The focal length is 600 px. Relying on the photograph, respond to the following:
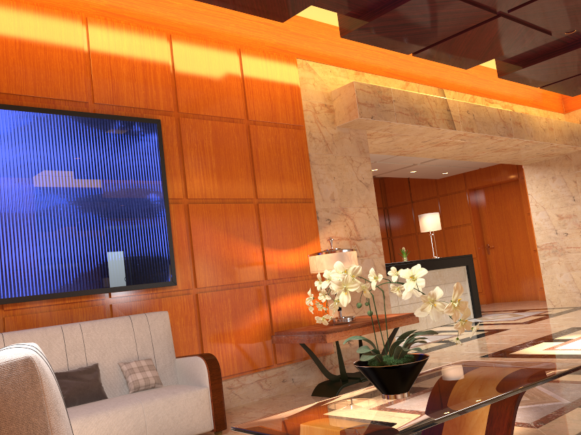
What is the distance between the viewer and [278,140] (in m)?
6.23

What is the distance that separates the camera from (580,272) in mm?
10938

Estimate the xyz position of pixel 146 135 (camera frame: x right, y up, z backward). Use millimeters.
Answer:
(-1233, 704, -5163)

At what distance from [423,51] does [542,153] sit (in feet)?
16.9

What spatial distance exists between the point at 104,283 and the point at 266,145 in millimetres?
2228

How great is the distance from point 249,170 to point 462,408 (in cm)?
396

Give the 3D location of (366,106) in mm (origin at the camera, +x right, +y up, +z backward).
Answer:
(858, 1246, -6778)

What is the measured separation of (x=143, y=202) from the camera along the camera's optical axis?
5042 mm

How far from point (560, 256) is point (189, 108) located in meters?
8.36

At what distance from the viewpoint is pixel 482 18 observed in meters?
5.69

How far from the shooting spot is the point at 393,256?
15.8 m

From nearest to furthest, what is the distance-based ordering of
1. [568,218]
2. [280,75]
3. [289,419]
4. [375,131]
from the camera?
[289,419], [280,75], [375,131], [568,218]

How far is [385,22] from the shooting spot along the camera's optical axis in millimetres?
5508

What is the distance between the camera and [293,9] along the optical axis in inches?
198

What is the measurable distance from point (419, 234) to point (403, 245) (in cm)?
57

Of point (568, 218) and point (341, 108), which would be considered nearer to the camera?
point (341, 108)

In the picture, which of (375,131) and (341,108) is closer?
(341,108)

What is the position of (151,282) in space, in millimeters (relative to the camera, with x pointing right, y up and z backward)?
(-1145, -535, -4975)

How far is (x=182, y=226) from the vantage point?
5.32m

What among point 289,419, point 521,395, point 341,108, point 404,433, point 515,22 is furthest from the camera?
point 341,108

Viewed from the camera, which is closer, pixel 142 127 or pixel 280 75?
pixel 142 127

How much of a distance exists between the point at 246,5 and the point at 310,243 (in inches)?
99.2

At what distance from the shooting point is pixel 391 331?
22.9 ft
